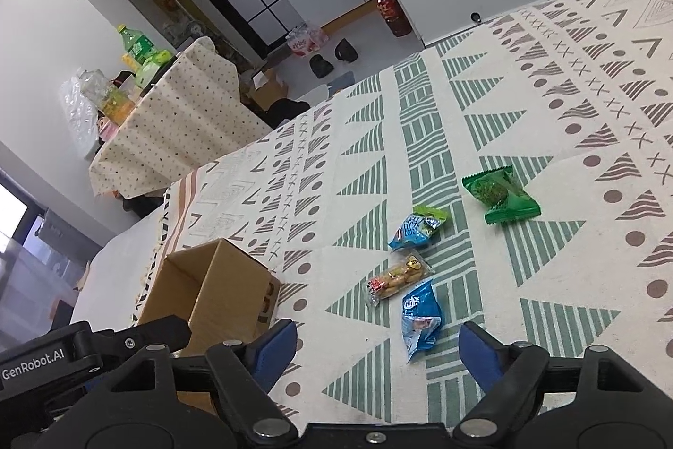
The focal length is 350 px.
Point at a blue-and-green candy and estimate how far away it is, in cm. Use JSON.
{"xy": [418, 226], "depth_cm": 32.6}
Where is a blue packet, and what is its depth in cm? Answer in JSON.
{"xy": [421, 318], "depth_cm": 26.3}
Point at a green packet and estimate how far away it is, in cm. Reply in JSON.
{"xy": [501, 194], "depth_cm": 28.6}
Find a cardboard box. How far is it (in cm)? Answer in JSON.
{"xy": [225, 280], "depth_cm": 34.2}
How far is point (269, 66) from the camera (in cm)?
275.0
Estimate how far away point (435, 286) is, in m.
0.307
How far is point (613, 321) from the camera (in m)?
0.204
